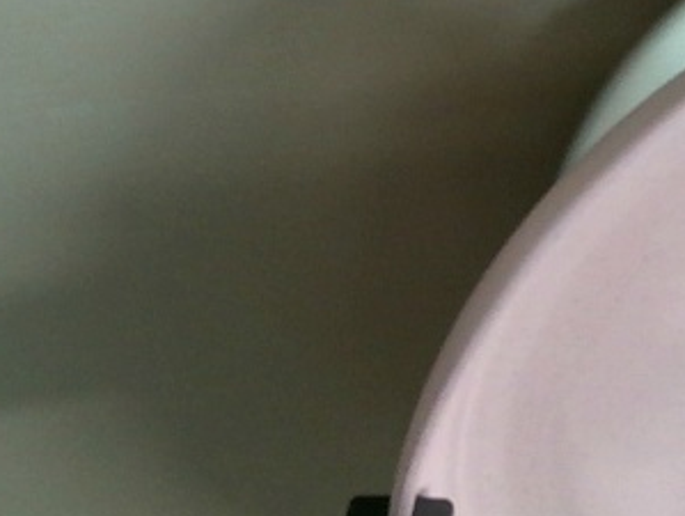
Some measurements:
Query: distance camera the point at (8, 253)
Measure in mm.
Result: 229
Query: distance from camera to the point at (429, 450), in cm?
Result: 14.2
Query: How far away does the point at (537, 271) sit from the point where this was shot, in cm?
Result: 12.8
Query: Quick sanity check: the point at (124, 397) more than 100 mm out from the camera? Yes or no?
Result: yes
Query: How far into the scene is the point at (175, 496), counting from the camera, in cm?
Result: 26.9
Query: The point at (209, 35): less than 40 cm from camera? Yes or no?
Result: yes
